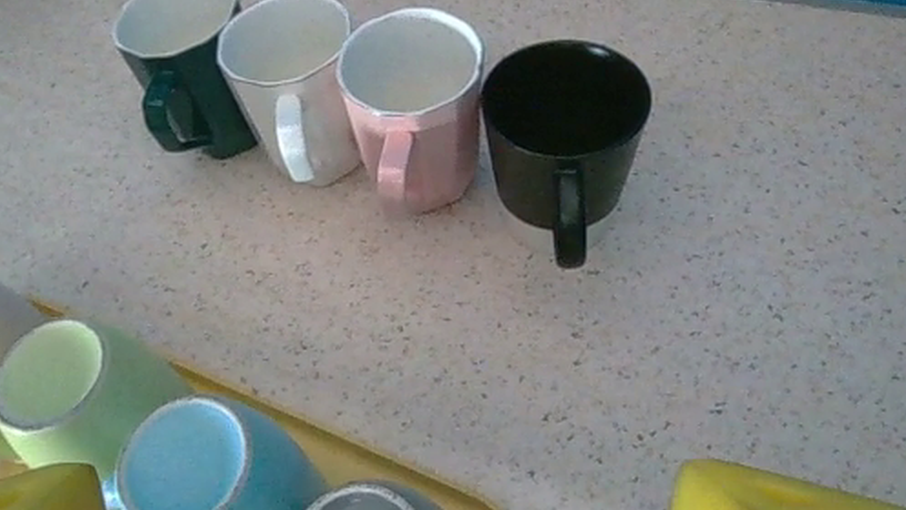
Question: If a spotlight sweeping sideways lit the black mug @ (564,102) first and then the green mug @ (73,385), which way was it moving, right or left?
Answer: left

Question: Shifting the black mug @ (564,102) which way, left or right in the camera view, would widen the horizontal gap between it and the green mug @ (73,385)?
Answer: right

